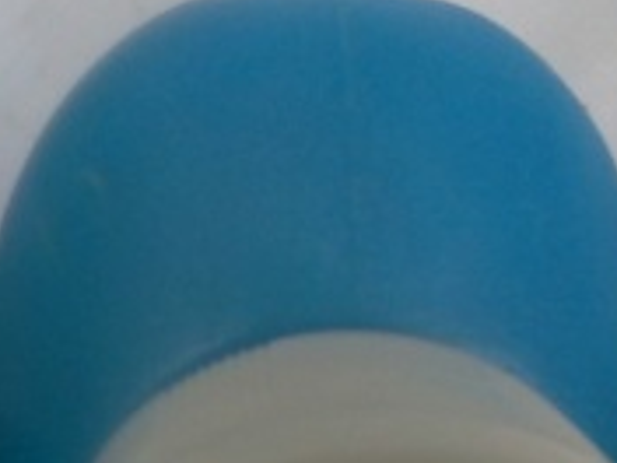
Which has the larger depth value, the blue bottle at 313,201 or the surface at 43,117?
the surface at 43,117
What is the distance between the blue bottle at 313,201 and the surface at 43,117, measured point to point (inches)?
9.8 inches
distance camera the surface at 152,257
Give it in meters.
0.083 meters
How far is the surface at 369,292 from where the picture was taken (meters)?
0.082 meters
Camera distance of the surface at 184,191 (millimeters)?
85 millimeters
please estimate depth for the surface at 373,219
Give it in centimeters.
8.5 centimeters
